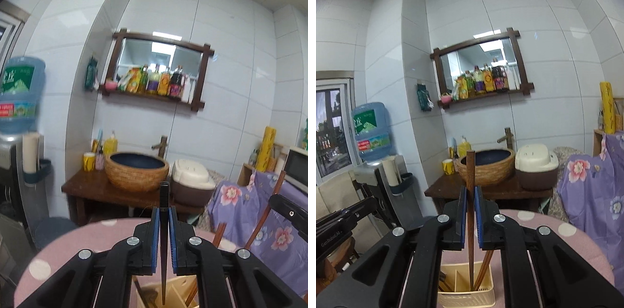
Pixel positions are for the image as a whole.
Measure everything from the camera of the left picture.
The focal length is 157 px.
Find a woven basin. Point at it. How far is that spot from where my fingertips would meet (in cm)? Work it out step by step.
Where the fingertips would meet: at (164, 211), depth ≈ 13.1 cm
Woven basin: at (136, 174), depth ≈ 75.6 cm
Ahead = object depth - fingertip depth = 75.6 - 13.1 = 62.5 cm
Right of the fingertips ≈ -13.7 cm
Down from the fingertips ≈ -2.2 cm
Straight-line distance = √(ahead² + right² + down²) = √(62.5² + (-13.7)² + (-2.2)²) = 64.0 cm
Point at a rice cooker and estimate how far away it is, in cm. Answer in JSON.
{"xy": [192, 181], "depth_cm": 73.6}
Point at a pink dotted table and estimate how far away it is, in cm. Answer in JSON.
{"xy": [67, 250], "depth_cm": 36.5}
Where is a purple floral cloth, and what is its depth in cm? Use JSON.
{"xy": [278, 229], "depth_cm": 69.7}
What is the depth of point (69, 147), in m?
0.764
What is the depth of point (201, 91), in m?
1.023
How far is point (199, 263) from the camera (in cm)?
6.3
